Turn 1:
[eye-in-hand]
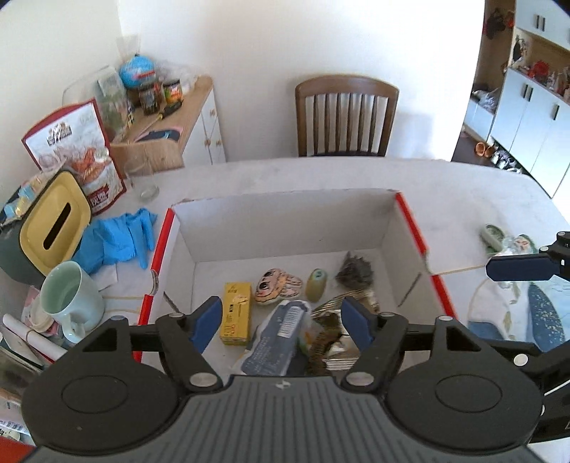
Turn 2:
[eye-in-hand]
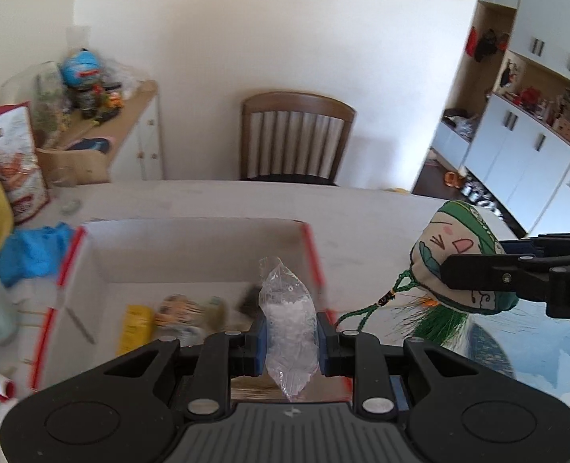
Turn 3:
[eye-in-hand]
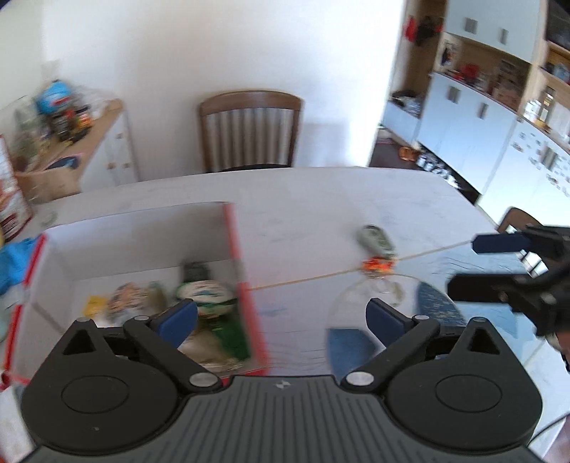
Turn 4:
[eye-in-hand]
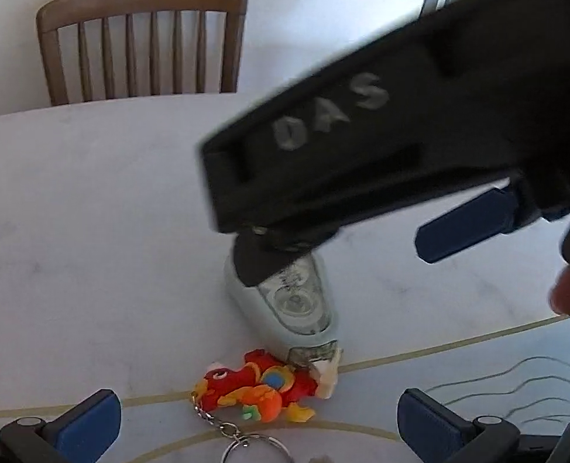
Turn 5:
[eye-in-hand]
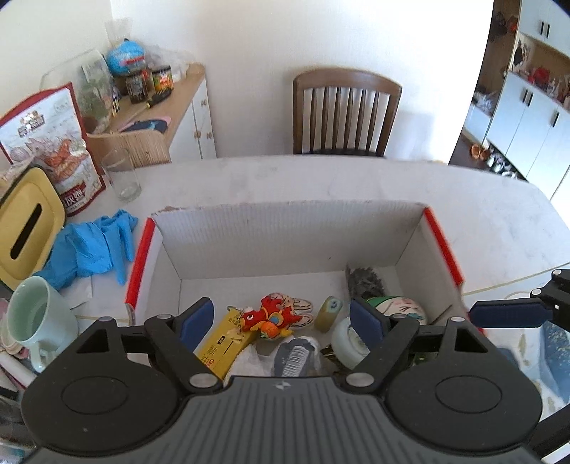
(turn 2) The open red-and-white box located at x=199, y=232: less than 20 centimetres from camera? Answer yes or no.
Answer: no
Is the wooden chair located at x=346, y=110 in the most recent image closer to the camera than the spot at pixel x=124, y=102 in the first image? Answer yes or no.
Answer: no
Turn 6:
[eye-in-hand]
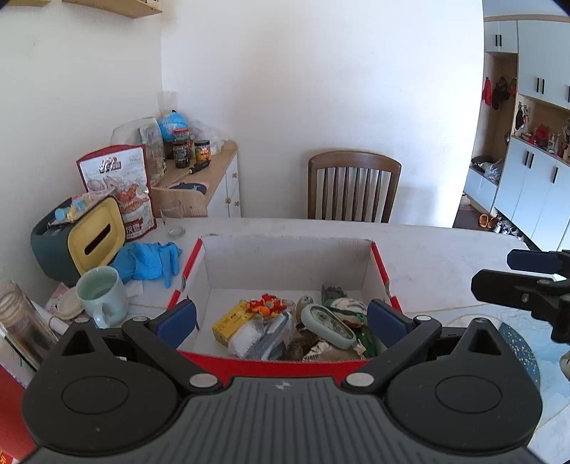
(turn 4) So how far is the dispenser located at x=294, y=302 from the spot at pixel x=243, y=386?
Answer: 4.4 centimetres
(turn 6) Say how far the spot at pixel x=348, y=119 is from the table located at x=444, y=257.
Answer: 84.0 centimetres
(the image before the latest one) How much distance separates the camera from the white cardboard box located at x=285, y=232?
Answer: 26.5 centimetres
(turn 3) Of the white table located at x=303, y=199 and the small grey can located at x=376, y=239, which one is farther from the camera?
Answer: the white table
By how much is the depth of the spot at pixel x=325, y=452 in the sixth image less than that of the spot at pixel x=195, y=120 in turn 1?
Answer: 64.9 centimetres
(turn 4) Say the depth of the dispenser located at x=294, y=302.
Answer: 19.1 centimetres
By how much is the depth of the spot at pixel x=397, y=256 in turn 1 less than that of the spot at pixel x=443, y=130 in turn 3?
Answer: 174.2 centimetres
